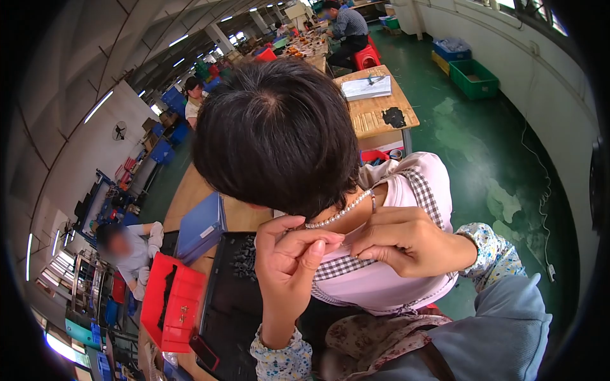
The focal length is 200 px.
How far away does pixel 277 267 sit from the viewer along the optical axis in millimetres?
193

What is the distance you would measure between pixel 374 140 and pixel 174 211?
55.99 inches

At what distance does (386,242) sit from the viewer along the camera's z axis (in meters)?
0.170

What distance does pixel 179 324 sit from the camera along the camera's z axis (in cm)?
50.6

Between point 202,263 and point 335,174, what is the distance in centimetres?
80.0

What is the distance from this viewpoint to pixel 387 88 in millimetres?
858

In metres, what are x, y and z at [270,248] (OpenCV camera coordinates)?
(-0.035, 0.059, 0.192)

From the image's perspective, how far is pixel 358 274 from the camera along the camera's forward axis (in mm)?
249

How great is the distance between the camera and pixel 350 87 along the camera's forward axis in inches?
39.65

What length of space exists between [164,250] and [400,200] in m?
1.214

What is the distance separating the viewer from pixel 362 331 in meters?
0.436

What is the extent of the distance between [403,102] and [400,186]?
75.4 cm

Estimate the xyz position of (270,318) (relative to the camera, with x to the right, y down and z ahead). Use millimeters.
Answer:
(-39, 146, 186)

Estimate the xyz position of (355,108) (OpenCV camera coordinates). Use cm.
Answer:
(25.5, -41.5, 91.0)

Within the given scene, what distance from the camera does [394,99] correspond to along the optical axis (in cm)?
82.7

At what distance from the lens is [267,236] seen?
0.633 ft

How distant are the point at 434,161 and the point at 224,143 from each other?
0.960 ft

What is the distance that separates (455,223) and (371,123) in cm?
83.0
